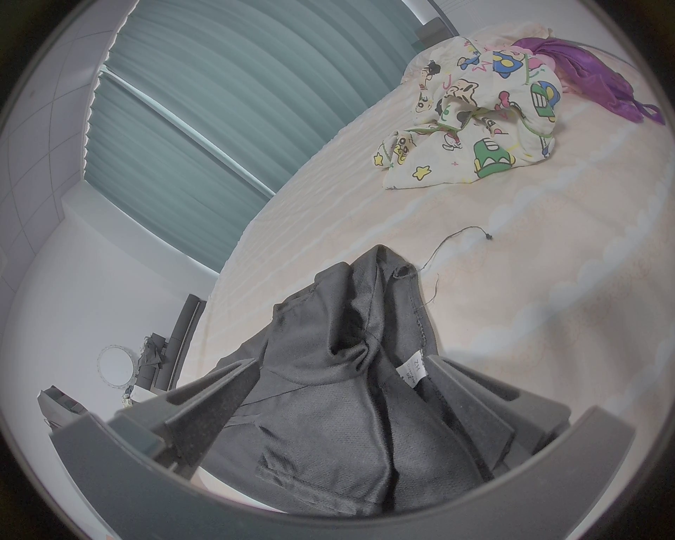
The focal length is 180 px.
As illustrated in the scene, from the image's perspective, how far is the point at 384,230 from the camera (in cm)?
20.6

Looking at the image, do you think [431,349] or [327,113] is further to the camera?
[327,113]

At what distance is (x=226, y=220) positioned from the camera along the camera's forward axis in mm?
1703

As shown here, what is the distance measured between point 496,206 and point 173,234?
271.7cm

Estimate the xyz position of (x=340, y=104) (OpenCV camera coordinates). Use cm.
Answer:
(2.1, -117.0, 101.6)

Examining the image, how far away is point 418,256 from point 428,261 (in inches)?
0.45

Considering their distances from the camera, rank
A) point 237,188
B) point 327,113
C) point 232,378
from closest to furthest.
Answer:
point 232,378, point 327,113, point 237,188

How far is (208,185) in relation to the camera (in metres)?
1.40

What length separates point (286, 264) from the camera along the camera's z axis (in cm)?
35.8

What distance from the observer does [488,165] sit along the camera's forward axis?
0.419ft

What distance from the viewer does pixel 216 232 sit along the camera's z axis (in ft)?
5.93

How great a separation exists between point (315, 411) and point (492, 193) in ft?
0.81

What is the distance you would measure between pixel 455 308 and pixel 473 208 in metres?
0.09

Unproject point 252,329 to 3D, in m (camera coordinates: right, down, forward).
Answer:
(-0.162, 0.114, 0.320)

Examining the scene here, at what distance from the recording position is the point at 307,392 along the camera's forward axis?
14.9 centimetres

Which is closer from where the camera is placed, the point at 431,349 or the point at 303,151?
the point at 431,349

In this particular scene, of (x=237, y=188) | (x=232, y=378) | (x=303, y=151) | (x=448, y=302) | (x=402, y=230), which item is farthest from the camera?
(x=237, y=188)

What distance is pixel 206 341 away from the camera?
0.56 metres

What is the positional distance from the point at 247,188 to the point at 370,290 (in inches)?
68.33

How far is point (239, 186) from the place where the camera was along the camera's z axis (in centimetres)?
144.9

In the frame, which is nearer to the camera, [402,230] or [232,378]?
[232,378]

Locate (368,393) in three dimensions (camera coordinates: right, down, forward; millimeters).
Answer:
(22, 86, 112)

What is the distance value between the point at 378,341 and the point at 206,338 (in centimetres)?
71.8
